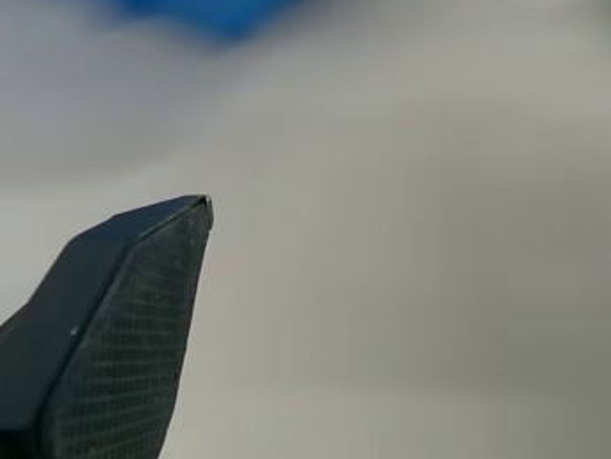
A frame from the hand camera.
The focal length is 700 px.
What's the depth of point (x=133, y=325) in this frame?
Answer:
It's 76 millimeters away.
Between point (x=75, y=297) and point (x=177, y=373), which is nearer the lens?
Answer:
Looks like point (x=75, y=297).
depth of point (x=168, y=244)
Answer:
Estimated at 87 millimeters.
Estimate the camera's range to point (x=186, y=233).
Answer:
Maybe 94 millimeters.
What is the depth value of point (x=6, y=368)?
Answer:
That's 65 millimeters.
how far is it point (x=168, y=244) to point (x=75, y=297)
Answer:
It comes to 18 millimeters.
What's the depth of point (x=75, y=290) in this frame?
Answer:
Somewhere near 71 millimeters.
